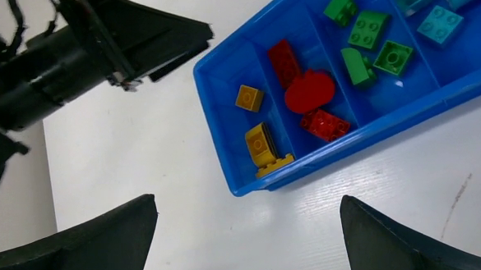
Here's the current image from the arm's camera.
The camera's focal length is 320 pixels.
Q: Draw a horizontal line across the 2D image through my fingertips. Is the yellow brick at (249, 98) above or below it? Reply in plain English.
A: The yellow brick at (249, 98) appears above the fingertips in the 2D image.
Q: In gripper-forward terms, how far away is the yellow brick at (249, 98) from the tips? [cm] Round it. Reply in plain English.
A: Along the gripper's pointing direction, the yellow brick at (249, 98) lies ahead of the fingertips by 29cm.
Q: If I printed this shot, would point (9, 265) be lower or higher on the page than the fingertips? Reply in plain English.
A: In the shot, point (9, 265) appears lower than the fingertips.
